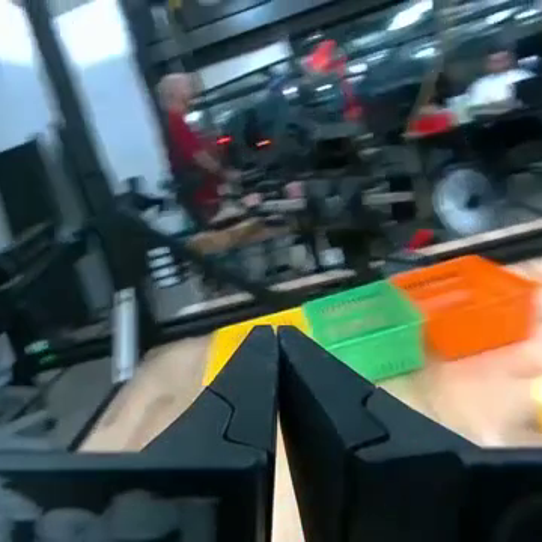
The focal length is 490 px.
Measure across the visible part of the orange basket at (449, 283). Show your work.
Physical size ≈ 10.9 cm
Edges: (425, 317), (537, 286)
Apparent size = √((537 − 425)² + (317 − 286)²) = 116 px
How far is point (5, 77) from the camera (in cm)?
248.1
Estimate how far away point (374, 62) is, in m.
3.498
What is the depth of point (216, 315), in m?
0.801
